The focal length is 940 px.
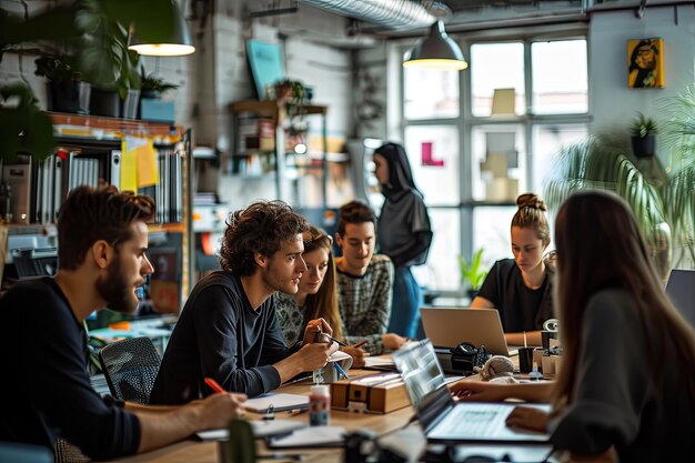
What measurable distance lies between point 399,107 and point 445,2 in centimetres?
134

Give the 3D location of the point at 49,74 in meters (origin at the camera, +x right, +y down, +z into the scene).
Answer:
(-1.57, -0.82, 4.91)

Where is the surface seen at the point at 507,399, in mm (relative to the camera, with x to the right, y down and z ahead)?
(479, 501, 2795)

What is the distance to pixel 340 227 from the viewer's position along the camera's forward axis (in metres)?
4.69

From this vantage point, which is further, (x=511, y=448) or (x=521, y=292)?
(x=521, y=292)

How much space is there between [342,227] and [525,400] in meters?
2.05

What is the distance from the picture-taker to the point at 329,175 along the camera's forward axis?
7.77m

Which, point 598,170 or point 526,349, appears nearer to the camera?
point 526,349

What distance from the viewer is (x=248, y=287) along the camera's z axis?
10.5 ft

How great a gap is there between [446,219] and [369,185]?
0.75 meters

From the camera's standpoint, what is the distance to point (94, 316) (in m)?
5.07

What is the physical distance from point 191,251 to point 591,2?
3368 millimetres

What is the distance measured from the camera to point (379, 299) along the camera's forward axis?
4605 mm

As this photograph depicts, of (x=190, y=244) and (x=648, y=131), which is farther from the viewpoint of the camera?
(x=648, y=131)

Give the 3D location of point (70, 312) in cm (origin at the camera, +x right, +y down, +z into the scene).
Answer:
(-69, 20, 234)

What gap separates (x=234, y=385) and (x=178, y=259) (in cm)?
272

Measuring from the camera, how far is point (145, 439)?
2.33 m

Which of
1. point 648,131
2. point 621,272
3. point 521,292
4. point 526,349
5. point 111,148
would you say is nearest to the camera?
point 621,272

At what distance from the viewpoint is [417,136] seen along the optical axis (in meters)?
8.23

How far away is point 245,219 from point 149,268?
694 millimetres

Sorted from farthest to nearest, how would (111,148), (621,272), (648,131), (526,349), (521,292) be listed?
(648,131), (111,148), (521,292), (526,349), (621,272)

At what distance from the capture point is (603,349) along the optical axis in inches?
77.6

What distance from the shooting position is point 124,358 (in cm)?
322
